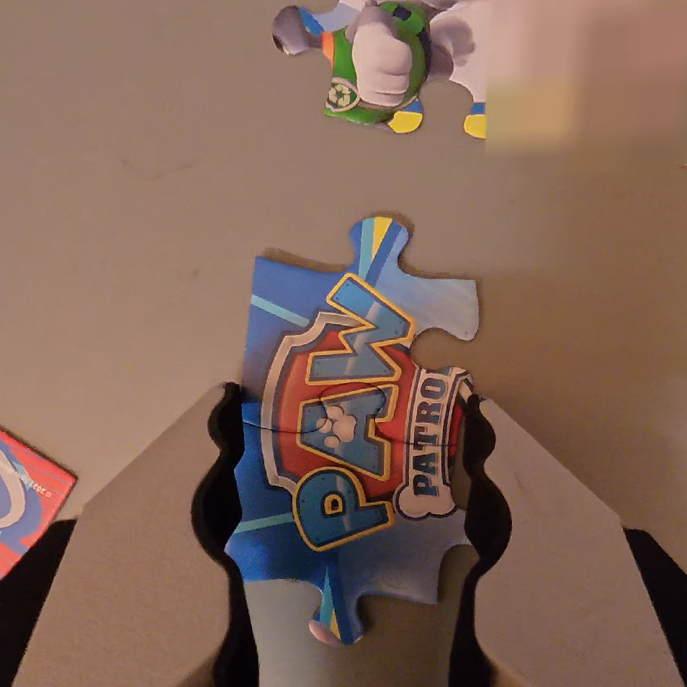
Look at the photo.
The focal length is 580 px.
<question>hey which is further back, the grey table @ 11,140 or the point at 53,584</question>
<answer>the grey table @ 11,140</answer>
